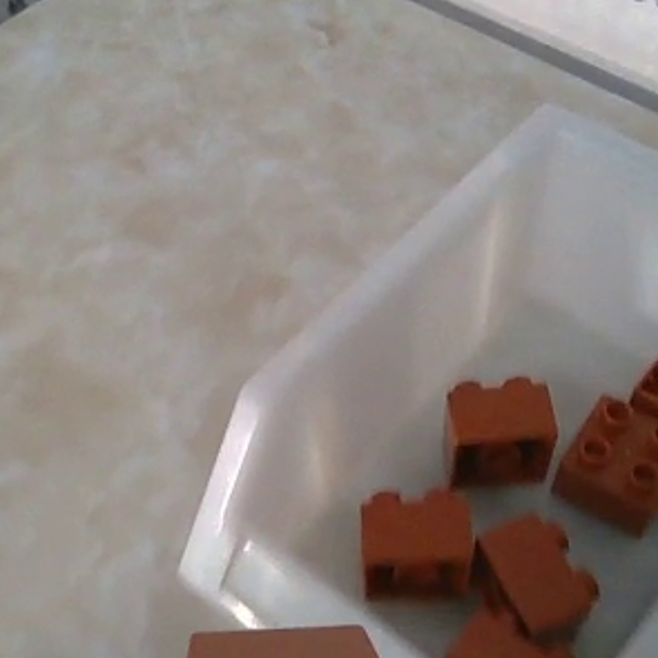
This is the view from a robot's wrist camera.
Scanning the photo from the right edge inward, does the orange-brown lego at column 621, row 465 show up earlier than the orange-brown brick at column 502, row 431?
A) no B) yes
B
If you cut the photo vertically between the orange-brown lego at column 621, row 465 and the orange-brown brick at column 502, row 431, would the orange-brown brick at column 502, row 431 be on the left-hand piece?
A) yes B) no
A
